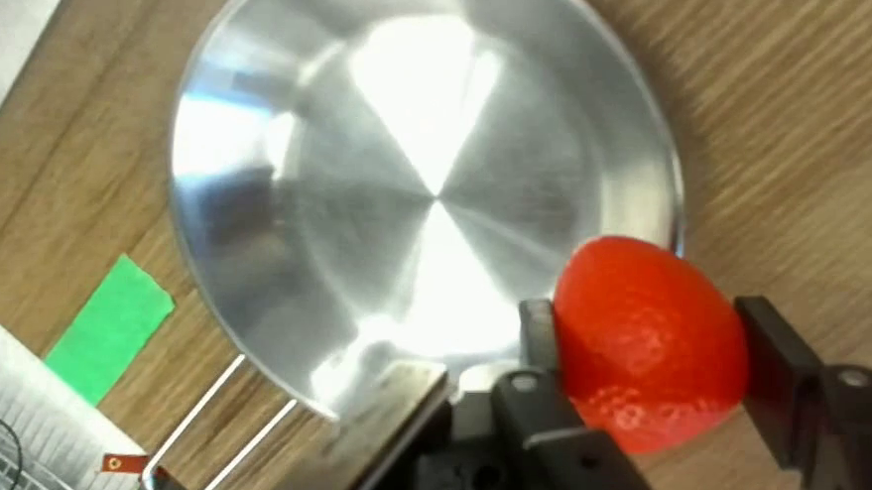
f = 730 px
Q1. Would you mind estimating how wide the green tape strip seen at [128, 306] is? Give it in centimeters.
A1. I'd estimate 2.4 cm.

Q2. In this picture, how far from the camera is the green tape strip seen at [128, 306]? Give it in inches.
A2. Its depth is about 9.7 in.

